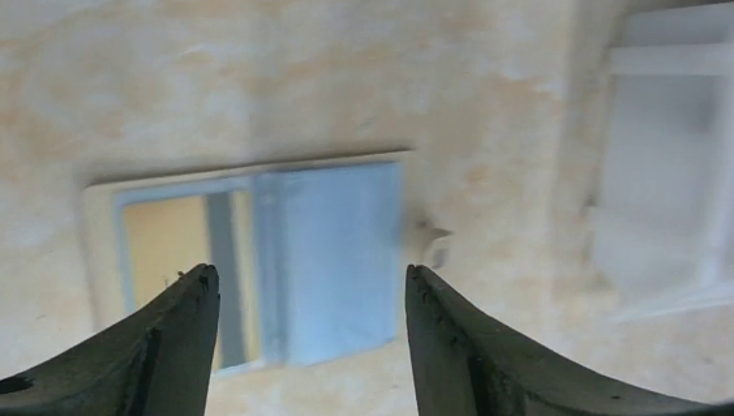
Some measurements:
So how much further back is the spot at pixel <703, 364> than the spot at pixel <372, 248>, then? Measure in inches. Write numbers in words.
Six inches.
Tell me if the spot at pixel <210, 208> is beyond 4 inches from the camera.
Yes.
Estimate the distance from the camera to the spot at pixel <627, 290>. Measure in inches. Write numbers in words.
Thirteen inches.
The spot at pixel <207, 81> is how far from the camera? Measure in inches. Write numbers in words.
Nine inches.
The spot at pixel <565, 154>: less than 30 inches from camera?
Yes.
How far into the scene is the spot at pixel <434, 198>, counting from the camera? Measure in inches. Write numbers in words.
Twelve inches.
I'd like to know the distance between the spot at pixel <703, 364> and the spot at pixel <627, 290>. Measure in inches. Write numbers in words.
Six inches.
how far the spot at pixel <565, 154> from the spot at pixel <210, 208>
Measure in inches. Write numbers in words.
Eight inches.
